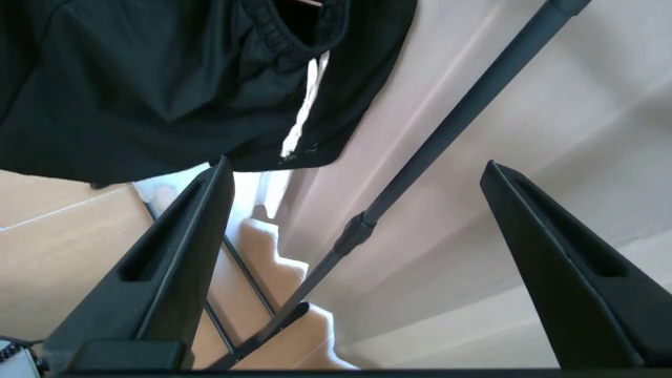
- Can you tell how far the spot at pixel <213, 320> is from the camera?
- Around 1057 millimeters.
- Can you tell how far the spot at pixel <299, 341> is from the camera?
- Around 1116 millimeters.
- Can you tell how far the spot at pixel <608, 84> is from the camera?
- Around 354 millimeters.
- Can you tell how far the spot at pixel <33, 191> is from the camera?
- Around 1101 millimeters.
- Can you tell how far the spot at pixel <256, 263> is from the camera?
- Around 1204 millimeters.
